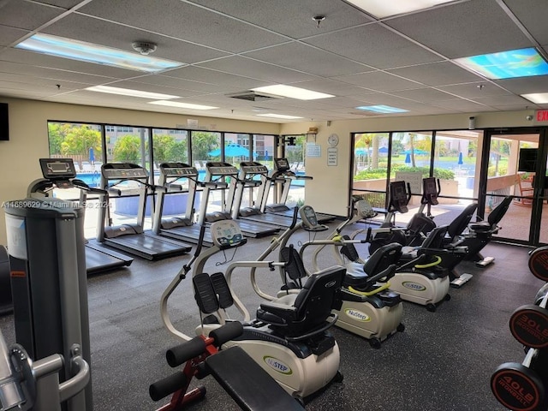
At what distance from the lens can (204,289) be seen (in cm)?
315

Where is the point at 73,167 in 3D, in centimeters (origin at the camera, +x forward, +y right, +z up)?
(520, -283, 54)

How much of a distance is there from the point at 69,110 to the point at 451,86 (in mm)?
6191

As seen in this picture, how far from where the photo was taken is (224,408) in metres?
2.48

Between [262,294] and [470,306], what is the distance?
2471mm

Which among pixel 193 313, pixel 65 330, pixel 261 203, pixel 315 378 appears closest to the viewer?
pixel 65 330

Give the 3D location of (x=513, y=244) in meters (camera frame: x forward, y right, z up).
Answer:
(6.99, 4.54, -0.74)

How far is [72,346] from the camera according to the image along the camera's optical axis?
1758 mm

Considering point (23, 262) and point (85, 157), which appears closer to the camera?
point (23, 262)

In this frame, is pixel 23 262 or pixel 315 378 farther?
pixel 315 378

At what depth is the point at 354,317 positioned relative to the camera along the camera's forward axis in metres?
3.47

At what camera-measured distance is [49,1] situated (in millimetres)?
2125

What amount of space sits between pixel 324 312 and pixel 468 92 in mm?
3910

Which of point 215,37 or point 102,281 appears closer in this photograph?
point 215,37

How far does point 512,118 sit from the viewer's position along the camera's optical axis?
677cm

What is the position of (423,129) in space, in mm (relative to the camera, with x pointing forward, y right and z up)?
(7875, 3195, 1620)

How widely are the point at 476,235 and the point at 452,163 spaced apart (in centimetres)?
324

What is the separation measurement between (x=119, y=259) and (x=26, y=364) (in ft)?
15.7

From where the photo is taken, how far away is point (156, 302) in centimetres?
423

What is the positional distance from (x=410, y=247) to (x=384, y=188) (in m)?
4.29

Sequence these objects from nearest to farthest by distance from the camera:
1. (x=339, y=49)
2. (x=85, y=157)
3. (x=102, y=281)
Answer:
(x=339, y=49) → (x=102, y=281) → (x=85, y=157)

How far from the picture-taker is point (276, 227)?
799 centimetres

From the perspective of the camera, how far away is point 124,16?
2350 millimetres
